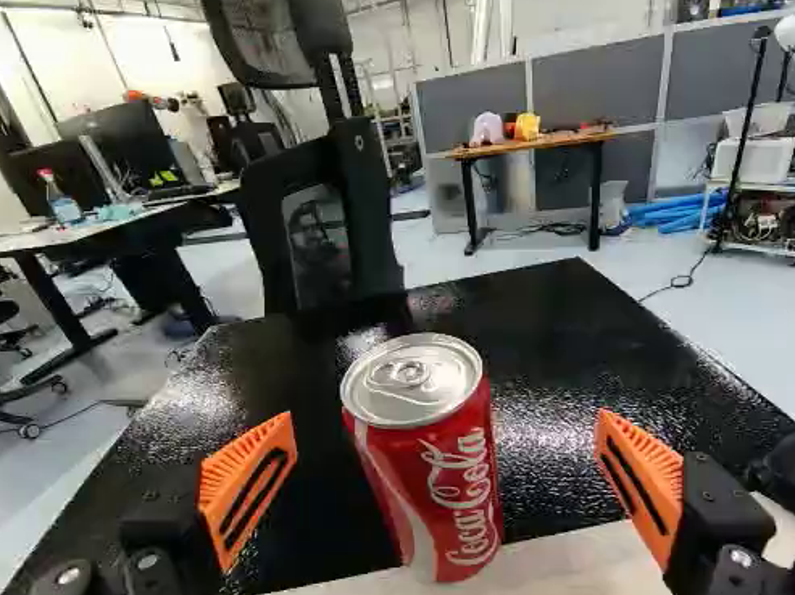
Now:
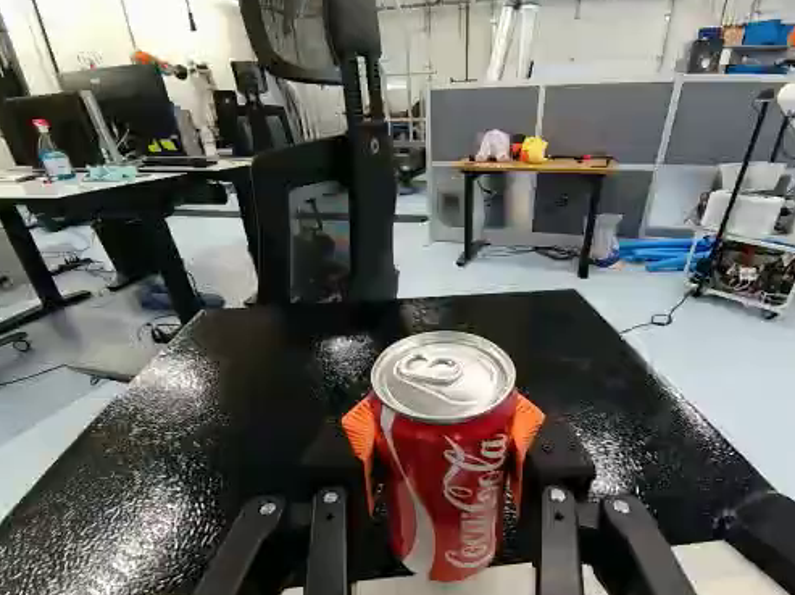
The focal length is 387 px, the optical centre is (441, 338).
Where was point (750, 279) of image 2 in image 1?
[770, 227]
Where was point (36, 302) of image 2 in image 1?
[67, 345]
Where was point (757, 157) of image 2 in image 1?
[761, 99]
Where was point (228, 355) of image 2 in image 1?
[239, 366]
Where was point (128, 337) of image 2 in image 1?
[157, 367]
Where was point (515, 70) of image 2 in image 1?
[498, 48]
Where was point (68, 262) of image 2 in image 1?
[92, 303]
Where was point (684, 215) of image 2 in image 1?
[693, 170]
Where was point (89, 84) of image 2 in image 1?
[87, 129]
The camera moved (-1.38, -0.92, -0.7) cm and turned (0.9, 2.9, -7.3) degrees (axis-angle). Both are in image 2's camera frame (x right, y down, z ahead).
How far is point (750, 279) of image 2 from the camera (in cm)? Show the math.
Match in image 1: (770, 227)
Lens distortion: small
Corrected for the turn = (770, 227) rotated by (-0.9, -2.9, 7.3) degrees = (747, 277)
Disparity in x = 747 - 750 = -3 px, too small to triangulate
Estimated depth ≈ 215.0 cm
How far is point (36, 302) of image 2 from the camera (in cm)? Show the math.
Match in image 1: (67, 345)
Lens distortion: too large to triangulate
Estimated depth ≈ 244.8 cm
